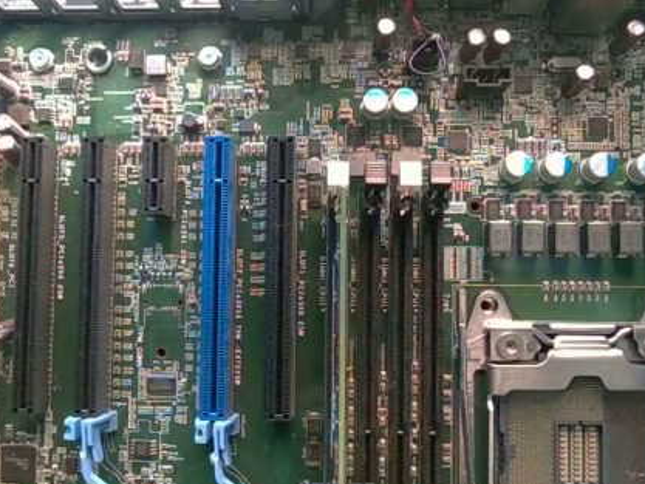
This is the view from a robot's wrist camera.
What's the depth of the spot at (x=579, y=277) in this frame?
Approximately 0.199 m.
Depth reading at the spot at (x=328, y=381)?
Approximately 0.196 m.
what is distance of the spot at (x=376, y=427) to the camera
Approximately 0.193 m.
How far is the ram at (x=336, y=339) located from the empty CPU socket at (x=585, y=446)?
Approximately 0.086 m.
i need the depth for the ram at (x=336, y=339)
Approximately 0.193 m.
